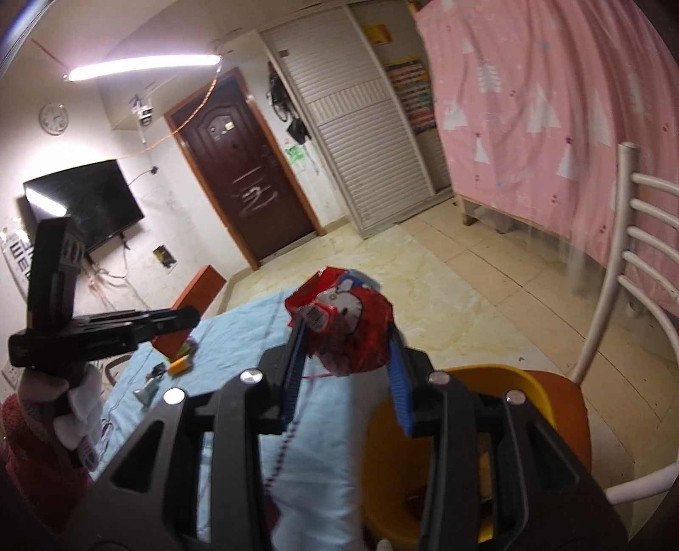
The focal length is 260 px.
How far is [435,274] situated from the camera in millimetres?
1456

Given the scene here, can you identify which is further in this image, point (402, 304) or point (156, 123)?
point (156, 123)

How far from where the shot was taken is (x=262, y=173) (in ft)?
8.137

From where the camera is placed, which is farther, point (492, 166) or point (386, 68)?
point (386, 68)

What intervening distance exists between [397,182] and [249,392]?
7.164 feet

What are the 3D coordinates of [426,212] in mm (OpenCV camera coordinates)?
(706, -474, 2145)

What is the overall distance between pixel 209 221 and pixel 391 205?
1.845 metres

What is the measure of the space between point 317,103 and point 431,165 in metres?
1.105

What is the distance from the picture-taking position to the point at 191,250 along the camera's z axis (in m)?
2.184

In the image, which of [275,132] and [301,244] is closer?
[275,132]

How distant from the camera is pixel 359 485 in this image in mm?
137

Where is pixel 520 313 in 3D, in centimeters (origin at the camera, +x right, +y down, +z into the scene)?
(78.3, 20.6, 95.8)

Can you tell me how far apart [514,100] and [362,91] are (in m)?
1.245

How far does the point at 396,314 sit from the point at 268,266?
1.776 m

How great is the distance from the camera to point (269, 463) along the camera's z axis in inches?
6.42

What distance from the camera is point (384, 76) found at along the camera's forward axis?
1.649 m

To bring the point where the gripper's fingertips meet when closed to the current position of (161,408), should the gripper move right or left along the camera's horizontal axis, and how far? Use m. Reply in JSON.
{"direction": "left", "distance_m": 0.055}

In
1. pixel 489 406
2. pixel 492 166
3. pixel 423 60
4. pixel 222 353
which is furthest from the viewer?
pixel 423 60

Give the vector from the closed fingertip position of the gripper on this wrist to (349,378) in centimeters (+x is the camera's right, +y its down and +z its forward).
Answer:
(0.3, 6.2, 8.8)

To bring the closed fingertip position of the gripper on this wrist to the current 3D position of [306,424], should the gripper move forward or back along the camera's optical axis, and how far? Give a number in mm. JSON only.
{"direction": "forward", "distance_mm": 60}

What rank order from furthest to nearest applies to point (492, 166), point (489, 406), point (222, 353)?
point (492, 166) > point (222, 353) > point (489, 406)

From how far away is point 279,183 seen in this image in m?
2.546

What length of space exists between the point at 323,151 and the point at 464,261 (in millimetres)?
1293

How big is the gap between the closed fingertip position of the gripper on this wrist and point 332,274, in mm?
34

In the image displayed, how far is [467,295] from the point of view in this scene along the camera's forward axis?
3.974 feet

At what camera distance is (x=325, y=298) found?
4.78 inches

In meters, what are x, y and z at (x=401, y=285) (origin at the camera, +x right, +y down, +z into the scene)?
(0.336, 0.106, 1.518)
